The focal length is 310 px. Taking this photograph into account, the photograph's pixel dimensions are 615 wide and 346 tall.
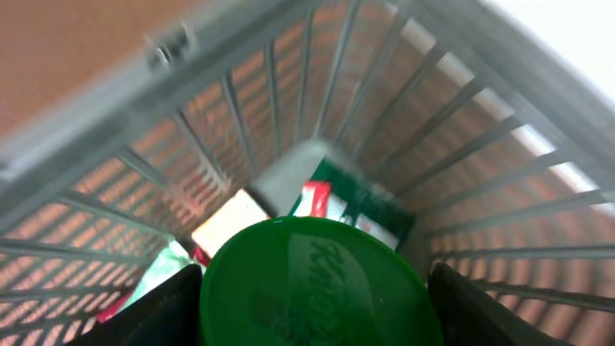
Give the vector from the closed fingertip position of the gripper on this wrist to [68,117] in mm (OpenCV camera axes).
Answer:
(-113, -60, 50)

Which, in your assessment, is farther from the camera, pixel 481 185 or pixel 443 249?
pixel 443 249

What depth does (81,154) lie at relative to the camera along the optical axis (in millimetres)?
156

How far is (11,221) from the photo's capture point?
151 millimetres

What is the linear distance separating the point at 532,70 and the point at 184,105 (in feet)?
0.70

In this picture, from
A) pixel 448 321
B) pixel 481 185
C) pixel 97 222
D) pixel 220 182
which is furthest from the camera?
pixel 220 182

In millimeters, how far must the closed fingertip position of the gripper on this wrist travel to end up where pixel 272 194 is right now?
298

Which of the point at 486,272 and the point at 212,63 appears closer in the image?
the point at 212,63

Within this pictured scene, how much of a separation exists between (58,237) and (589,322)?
1.102 ft

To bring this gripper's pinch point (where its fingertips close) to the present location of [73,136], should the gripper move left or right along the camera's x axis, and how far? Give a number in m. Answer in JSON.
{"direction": "left", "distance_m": 0.112}

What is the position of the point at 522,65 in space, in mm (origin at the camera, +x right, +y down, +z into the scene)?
(131, -67, 191)

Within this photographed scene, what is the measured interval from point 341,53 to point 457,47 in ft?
0.32

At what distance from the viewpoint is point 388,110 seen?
0.29 metres

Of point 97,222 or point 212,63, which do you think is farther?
point 97,222

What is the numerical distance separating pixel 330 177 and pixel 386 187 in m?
0.07

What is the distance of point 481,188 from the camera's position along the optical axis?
0.891ft

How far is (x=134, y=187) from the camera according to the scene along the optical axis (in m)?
0.21

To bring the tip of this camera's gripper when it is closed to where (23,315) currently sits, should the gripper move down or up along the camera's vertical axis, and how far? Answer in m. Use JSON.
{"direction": "down", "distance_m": 0.065}

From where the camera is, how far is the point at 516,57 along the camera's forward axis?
0.628ft

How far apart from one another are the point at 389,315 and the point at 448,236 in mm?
291

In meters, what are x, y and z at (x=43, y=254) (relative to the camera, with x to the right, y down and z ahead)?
(-0.160, 0.048, 0.185)

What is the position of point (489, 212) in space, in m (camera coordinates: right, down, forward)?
(0.163, 0.036, 0.282)

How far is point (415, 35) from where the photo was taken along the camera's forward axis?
0.22m

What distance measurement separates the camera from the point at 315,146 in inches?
16.19

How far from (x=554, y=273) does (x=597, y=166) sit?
90mm

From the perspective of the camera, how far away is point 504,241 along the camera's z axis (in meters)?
0.28

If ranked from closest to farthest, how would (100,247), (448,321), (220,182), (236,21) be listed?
(448,321) → (236,21) → (100,247) → (220,182)
